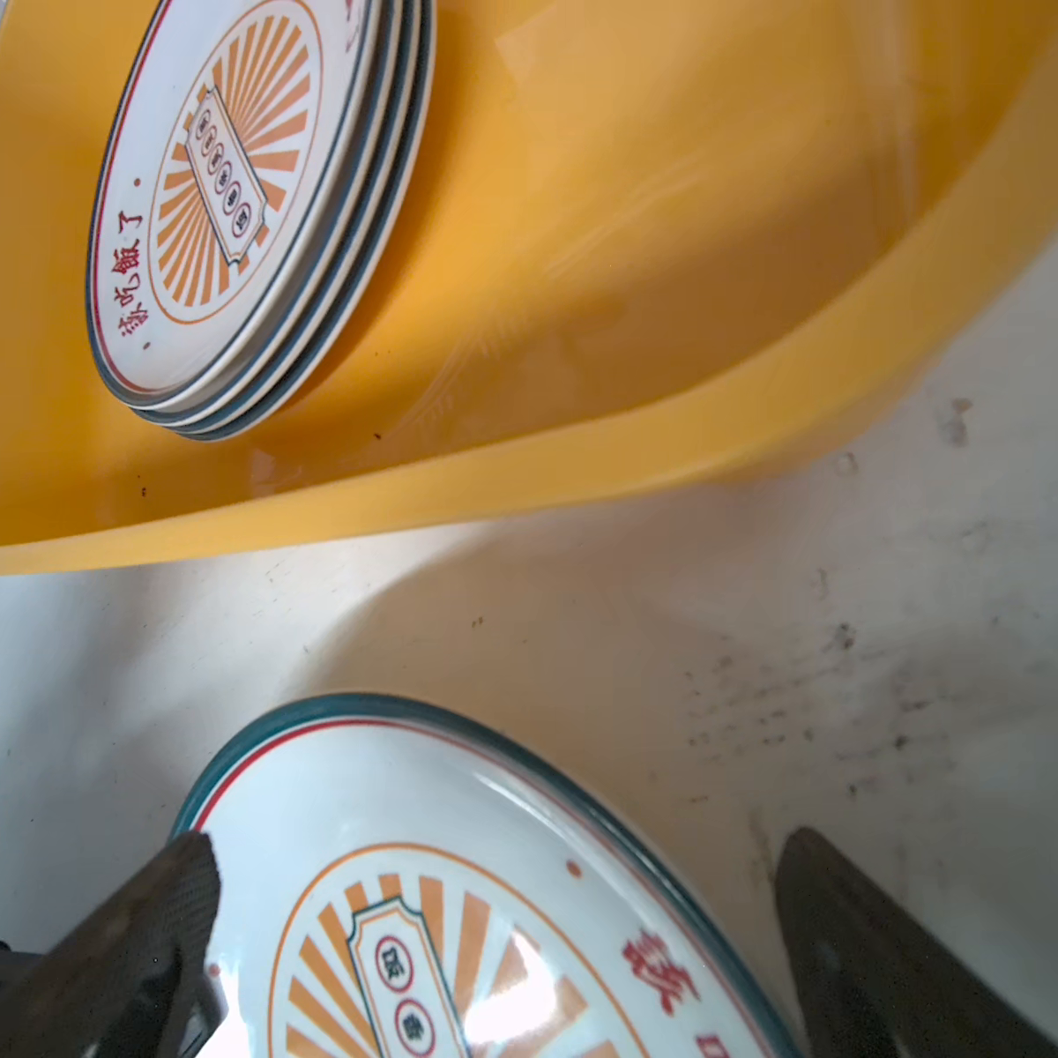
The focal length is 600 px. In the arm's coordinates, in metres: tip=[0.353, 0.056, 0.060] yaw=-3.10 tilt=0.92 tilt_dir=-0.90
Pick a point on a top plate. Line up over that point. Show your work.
Top plate: pixel (450, 912)
Spot straight below the gripper: (564, 828)
Offset right in the image ≈ -0.032 m
Offset up in the image ≈ -0.021 m
Image right, in the arm's axes = (cos(yaw), sin(yaw)) = (cos(-3.10), sin(-3.10)) = (-0.999, -0.042)
Image up, in the arm's axes = (-sin(yaw), cos(yaw)) = (0.042, -0.999)
Move = offset right · image right + offset up · image up = -0.032 · (-0.999, -0.042) + (-0.021) · (0.042, -0.999) = (0.031, 0.022) m
Target = tip + move = (0.353, 0.056) + (0.031, 0.022) = (0.384, 0.078) m
Distance to move = √(0.031² + 0.022²) = 0.038 m
Lined up to begin with (within 0.02 m)? 0.038 ≥ 0.02, so no
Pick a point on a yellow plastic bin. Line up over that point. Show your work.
Yellow plastic bin: pixel (726, 200)
Spot straight below the gripper: (564, 828)
Offset right in the image ≈ 0.036 m
Offset up in the image ≈ 0.121 m
Image right, in the arm's axes = (cos(yaw), sin(yaw)) = (cos(-3.10), sin(-3.10)) = (-0.999, -0.042)
Image up, in the arm's axes = (-sin(yaw), cos(yaw)) = (0.042, -0.999)
Move = offset right · image right + offset up · image up = 0.036 · (-0.999, -0.042) + 0.121 · (0.042, -0.999) = (-0.031, -0.122) m
Target = tip + move = (0.353, 0.056) + (-0.031, -0.122) = (0.322, -0.066) m
Distance to move = √((-0.031)² + (-0.122)²) = 0.126 m
Lined up to begin with (within 0.02 m)? 0.126 ≥ 0.02, so no
